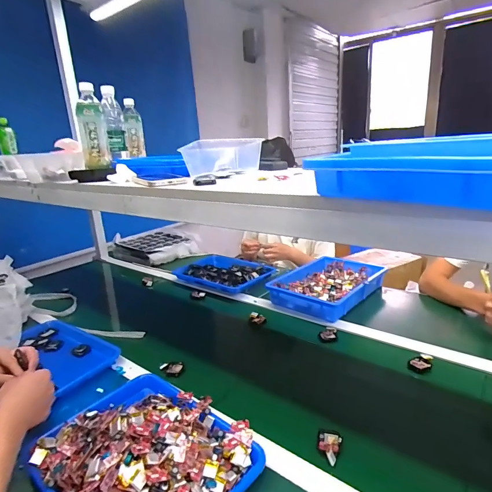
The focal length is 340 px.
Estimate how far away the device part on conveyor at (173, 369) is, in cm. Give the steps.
Endpoints: (159, 369), (184, 369)
Physical size: about 5.7 cm
Size in pixels = 184 - 159 = 25 px
Depth = focal length * physical size / size in pixels = 340 * 5.7 / 25 = 77.5 cm
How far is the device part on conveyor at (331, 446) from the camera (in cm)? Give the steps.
Endpoints: (330, 431), (330, 466)
Physical size: about 5.8 cm
Size in pixels = 466 - 431 = 35 px
Depth = focal length * physical size / size in pixels = 340 * 5.8 / 35 = 56.3 cm
